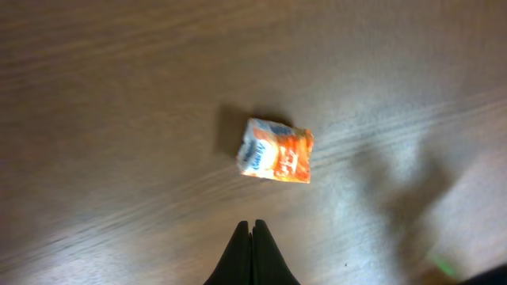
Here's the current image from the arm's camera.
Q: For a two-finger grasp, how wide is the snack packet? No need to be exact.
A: 7 centimetres.
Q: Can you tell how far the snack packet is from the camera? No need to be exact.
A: 24 centimetres.
